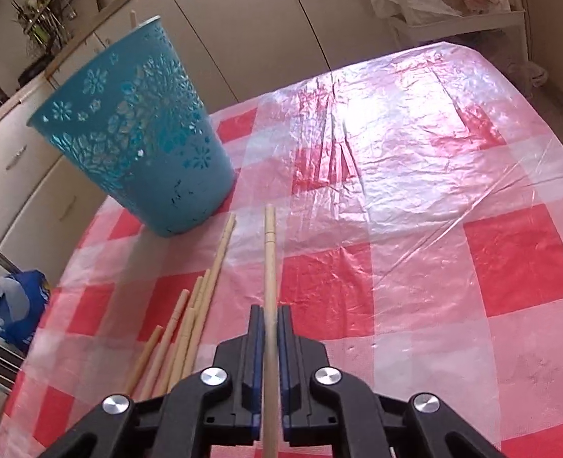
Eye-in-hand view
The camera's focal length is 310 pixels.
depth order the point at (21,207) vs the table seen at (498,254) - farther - the point at (21,207)
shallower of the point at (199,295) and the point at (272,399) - the point at (272,399)
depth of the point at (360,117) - 0.260 meters
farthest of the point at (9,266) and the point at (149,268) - the point at (9,266)
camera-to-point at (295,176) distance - 0.246 meters
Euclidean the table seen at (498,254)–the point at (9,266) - 1.032 meters
